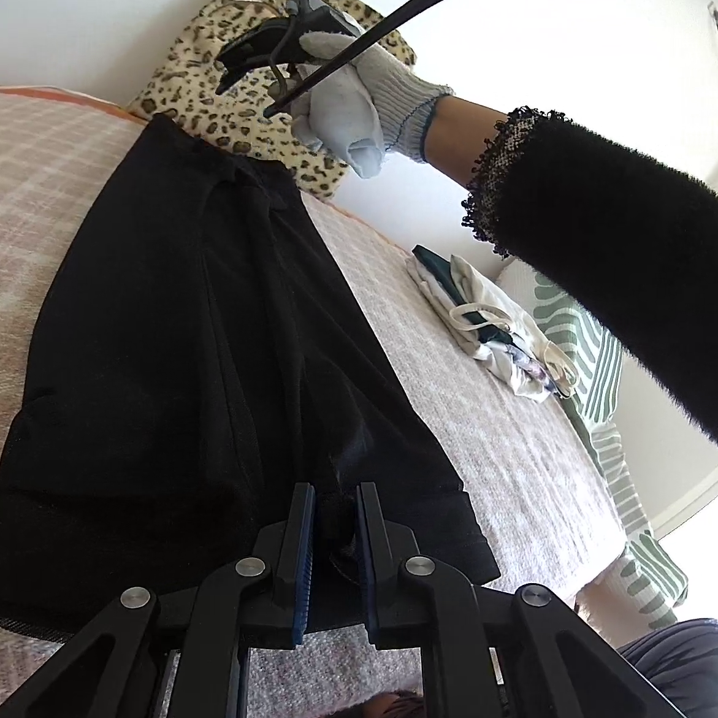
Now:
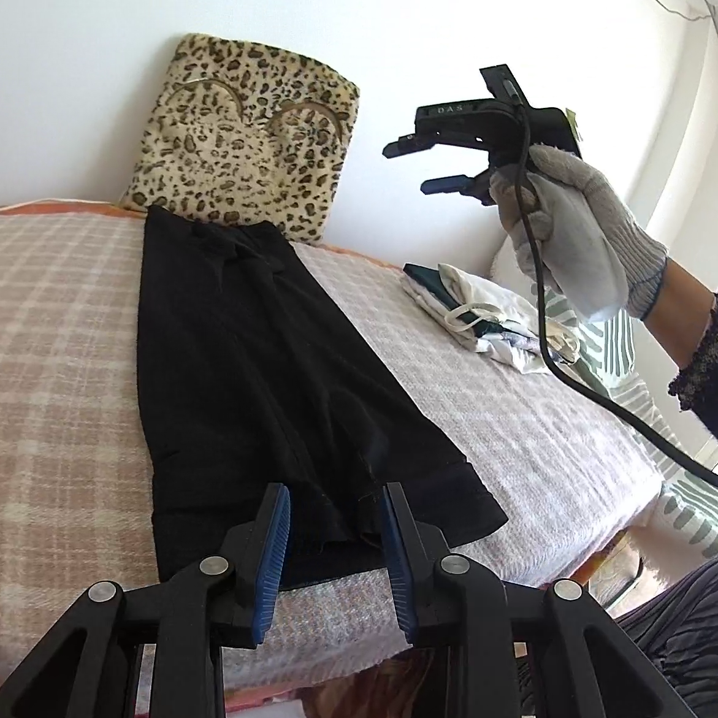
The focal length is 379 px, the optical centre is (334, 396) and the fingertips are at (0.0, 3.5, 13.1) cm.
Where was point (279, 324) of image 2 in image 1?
[263, 262]
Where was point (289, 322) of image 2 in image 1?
[275, 262]
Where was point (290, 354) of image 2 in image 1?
[269, 298]
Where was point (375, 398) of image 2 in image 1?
[364, 380]
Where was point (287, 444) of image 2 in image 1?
[226, 415]
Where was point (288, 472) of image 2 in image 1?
[213, 454]
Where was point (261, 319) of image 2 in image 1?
[244, 251]
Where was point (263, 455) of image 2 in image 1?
[185, 422]
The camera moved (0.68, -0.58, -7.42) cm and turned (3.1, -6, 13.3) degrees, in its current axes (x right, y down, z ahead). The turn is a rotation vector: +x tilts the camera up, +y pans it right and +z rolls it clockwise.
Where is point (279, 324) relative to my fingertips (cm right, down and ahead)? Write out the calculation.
Match in image 1: (263, 262)
Lens distortion: too large to triangulate
Depth ≈ 32.8 cm
Right of the camera ≈ -4.8 cm
Down from the camera ≈ -6.4 cm
From the fingertips = (right, down, depth) - fingertips = (-4.8, -6.4, 32.8) - (0.0, 3.5, 13.1) = (-4.8, -9.9, 19.7) cm
Would the fingertips close on that exact spot? no
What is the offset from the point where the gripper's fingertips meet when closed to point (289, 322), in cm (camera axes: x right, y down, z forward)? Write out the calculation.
Match in image 1: (275, 262)
Lens distortion: too large to triangulate
Depth ≈ 33.5 cm
Right of the camera ≈ -4.1 cm
Down from the camera ≈ -6.7 cm
From the fingertips = (right, down, depth) - fingertips = (-4.1, -6.7, 33.5) - (0.0, 3.5, 13.1) = (-4.1, -10.2, 20.4) cm
Would the fingertips close on that exact spot? no
